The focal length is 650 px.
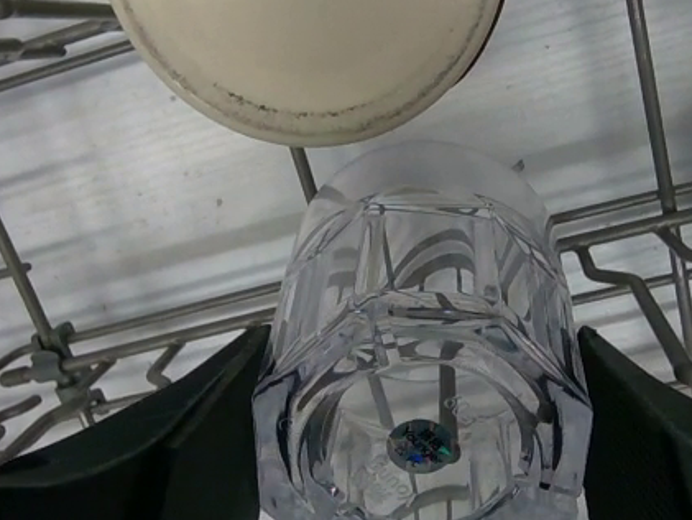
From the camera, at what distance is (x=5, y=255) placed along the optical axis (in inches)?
9.16

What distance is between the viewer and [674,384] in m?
0.239

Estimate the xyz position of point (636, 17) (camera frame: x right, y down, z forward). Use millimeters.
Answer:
(90, -76, 189)

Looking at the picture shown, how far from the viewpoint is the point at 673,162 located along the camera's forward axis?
8.66 inches

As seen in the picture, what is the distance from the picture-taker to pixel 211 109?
11.1 centimetres

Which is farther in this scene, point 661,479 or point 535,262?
point 535,262

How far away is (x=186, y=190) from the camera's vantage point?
0.842 feet

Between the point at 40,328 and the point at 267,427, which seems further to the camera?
the point at 40,328

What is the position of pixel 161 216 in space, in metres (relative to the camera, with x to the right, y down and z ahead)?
(-0.071, -0.017, 0.262)

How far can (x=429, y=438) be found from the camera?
0.387 feet

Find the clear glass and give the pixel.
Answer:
[413,443]

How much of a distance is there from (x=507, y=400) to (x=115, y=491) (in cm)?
6.8

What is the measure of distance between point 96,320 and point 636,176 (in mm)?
222

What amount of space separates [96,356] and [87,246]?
49 millimetres

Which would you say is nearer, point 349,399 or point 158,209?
point 349,399

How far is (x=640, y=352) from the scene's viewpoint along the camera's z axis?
244 millimetres

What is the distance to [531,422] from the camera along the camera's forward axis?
0.370ft

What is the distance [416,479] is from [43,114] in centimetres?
21.0
